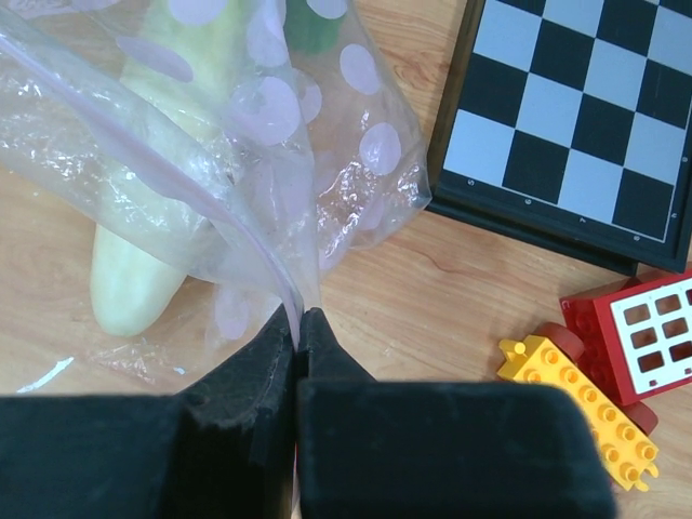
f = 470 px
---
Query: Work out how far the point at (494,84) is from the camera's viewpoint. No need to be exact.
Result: 0.27 metres
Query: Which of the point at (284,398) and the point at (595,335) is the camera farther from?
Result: The point at (595,335)
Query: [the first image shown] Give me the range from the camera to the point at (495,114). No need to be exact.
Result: 0.27 metres
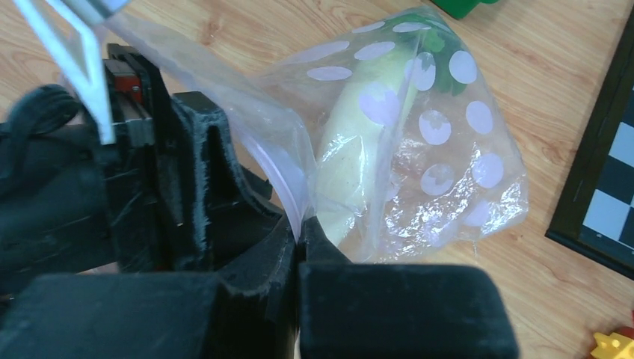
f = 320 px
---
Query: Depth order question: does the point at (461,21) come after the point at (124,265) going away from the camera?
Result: Yes
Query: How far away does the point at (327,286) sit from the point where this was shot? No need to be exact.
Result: 0.03 metres
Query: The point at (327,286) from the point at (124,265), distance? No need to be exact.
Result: 0.11 metres
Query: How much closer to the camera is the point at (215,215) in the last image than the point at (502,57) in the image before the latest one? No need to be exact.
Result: 0.16 metres
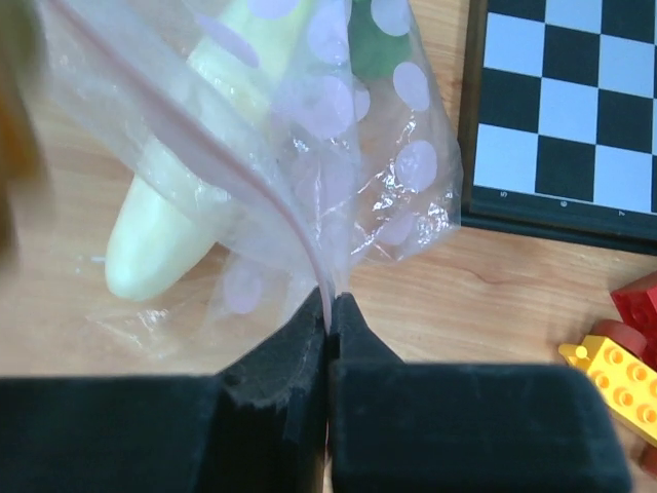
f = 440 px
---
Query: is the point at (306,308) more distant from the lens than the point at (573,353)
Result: No
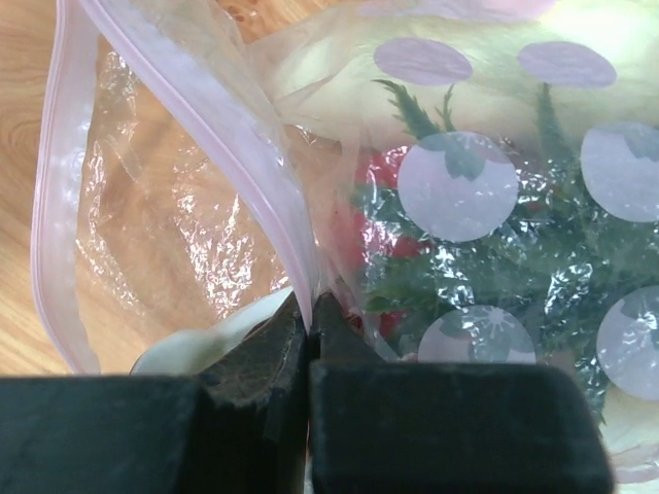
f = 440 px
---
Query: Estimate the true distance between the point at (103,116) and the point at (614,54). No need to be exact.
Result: 0.22 metres
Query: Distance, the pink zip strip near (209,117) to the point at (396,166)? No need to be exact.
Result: 0.05 metres
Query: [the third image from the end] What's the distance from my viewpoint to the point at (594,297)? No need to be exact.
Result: 0.32 metres
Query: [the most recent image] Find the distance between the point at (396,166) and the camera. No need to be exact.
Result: 0.12 metres
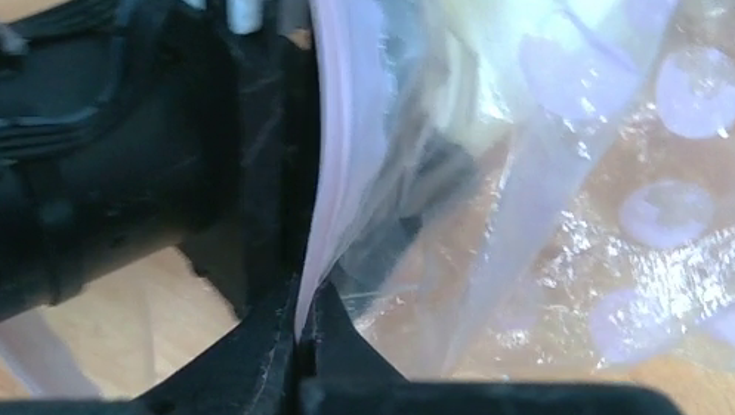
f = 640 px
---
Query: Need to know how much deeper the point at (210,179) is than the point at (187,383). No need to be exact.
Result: 0.05 metres
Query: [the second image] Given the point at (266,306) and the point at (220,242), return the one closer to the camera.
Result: The point at (266,306)
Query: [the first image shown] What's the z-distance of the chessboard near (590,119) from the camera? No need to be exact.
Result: 0.28 metres
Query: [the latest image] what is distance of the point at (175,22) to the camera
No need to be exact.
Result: 0.12 metres
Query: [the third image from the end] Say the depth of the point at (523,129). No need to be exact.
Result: 0.24 metres
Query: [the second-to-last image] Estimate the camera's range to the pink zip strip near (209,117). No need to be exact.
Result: 0.12 metres
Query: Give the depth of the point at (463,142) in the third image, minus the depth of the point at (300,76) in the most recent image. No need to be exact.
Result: 0.13 metres
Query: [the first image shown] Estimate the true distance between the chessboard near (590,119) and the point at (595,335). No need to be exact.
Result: 0.13 metres
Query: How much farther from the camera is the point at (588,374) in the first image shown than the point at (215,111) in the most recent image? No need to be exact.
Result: 0.17 metres
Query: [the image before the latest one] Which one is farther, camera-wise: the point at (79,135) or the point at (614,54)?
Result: The point at (79,135)
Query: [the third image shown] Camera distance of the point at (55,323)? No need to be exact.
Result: 0.25 metres
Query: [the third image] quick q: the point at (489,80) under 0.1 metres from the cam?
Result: No
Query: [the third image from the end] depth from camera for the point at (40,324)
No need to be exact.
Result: 0.25 metres
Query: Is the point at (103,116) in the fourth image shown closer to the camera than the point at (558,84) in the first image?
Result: Yes
